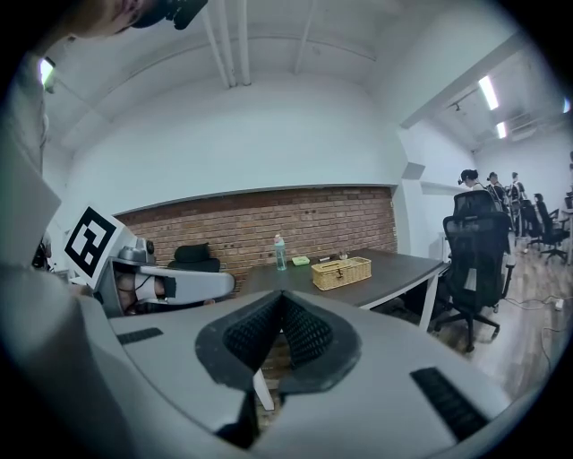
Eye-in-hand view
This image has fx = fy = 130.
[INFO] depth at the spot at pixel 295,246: 1241 mm
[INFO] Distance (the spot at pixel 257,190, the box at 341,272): 903 mm
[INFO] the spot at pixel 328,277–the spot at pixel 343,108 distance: 1850 mm
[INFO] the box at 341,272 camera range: 606 mm
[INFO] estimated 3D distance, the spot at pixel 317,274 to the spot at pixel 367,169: 1238 mm
